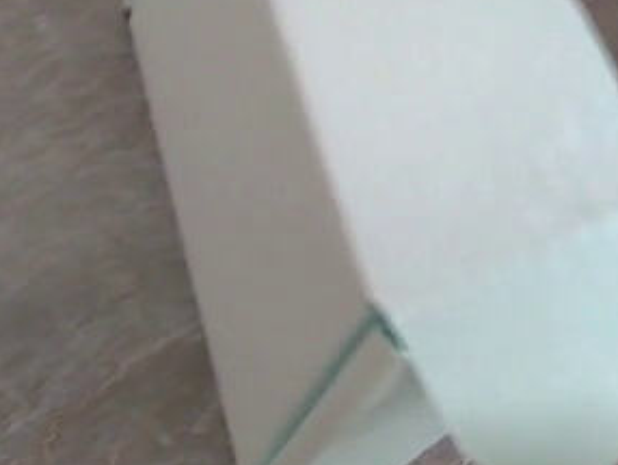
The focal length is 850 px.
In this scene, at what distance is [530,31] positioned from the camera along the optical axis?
0.112 meters

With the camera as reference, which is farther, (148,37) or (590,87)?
(148,37)

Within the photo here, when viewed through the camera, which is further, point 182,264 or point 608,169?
point 182,264

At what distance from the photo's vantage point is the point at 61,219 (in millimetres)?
221

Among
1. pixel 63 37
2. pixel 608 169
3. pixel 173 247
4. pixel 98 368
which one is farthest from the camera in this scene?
pixel 63 37

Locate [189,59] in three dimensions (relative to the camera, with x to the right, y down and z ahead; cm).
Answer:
(-2.6, -3.7, 18.7)

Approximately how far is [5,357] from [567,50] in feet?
0.482

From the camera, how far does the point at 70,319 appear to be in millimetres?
208

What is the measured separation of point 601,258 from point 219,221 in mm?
97

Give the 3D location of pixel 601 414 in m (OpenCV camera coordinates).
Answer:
(0.037, 0.023, 0.103)

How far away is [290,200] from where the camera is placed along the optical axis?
0.133 metres

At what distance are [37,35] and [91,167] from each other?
4.6 cm

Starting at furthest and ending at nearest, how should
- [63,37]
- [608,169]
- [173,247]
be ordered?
[63,37]
[173,247]
[608,169]

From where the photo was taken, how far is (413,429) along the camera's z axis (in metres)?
0.156

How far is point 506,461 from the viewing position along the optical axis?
0.349ft

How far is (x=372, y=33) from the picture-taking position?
0.395 ft

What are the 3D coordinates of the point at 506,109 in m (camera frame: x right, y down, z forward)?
(0.026, -0.016, 0.110)

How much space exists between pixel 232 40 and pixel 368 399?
0.224ft

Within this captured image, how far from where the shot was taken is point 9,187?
22.1 centimetres

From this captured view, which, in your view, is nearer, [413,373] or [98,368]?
[413,373]

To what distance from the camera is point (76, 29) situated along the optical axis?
9.93 inches

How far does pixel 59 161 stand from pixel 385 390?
13.9 centimetres
